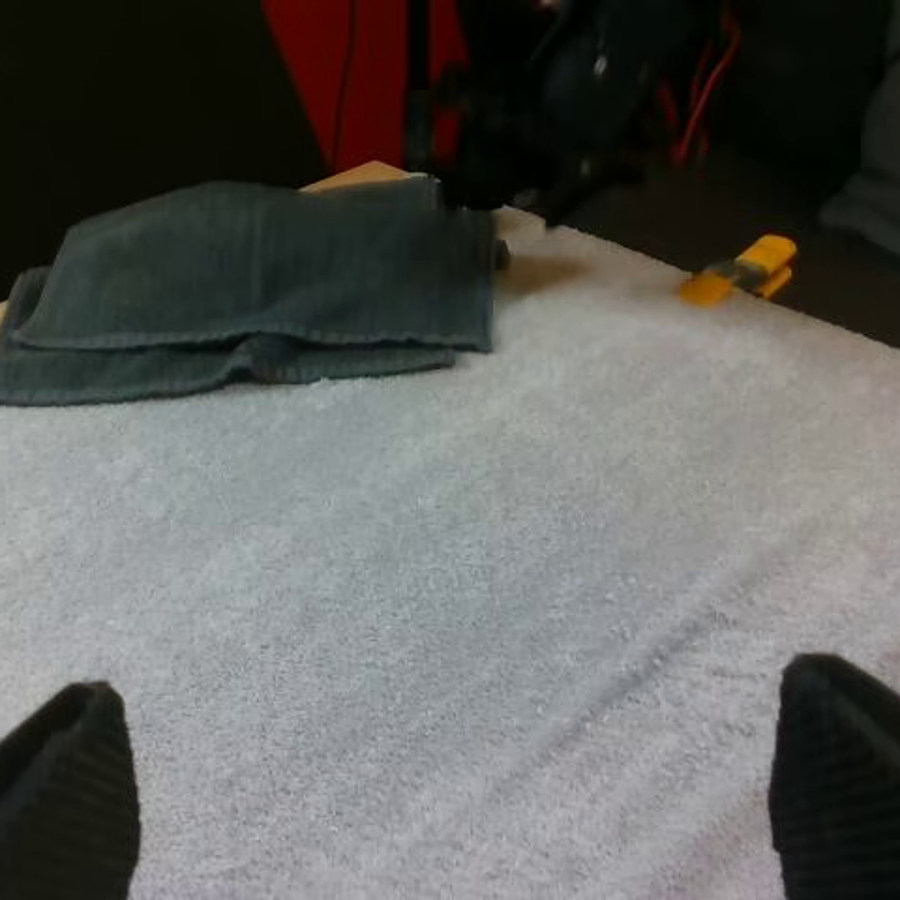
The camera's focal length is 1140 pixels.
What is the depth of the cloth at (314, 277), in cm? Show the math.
Actual size ≈ 30.9 cm
Edge pixels: (9, 307), (494, 260)
Size in the image = √((494 − 9)² + (307 − 260)²) = 487 px
Distance from the camera = focal length × actual size / size in the image = 1140 × 30.9 / 487 = 72.3 cm
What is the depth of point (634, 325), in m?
0.714
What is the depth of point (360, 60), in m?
1.528
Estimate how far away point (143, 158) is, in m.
1.335
